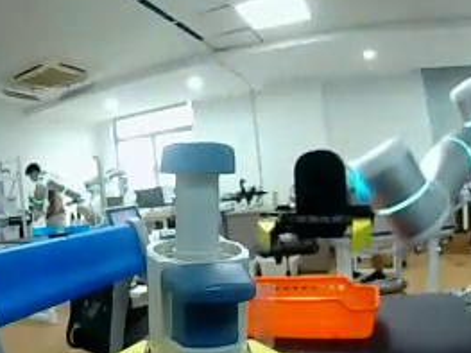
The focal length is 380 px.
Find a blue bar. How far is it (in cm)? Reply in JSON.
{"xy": [27, 278], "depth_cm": 33.7}
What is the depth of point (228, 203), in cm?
481.5
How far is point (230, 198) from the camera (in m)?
4.805
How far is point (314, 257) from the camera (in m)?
4.018
